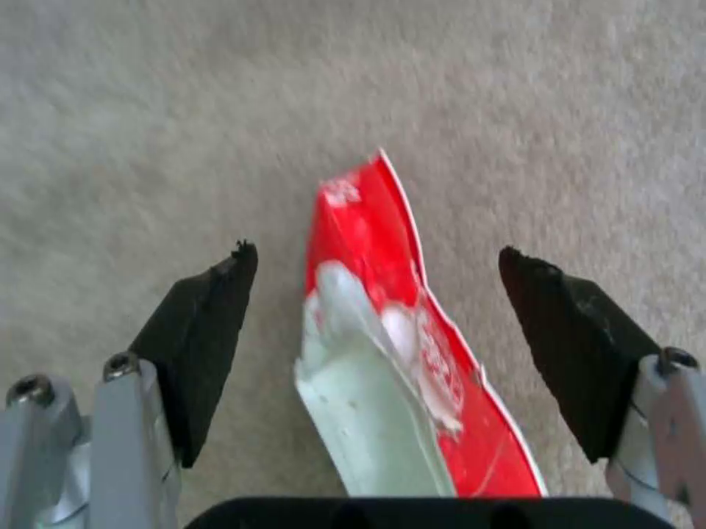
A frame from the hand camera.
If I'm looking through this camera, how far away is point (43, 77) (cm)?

approx. 18.5 centimetres

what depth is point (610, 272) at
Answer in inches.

approx. 9.5 inches

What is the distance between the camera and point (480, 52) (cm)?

approx. 25.8 centimetres

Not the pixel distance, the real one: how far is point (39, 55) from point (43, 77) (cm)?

approx. 1.0 centimetres

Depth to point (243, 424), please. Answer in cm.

approx. 17.1 centimetres

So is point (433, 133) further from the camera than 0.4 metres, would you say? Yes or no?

no

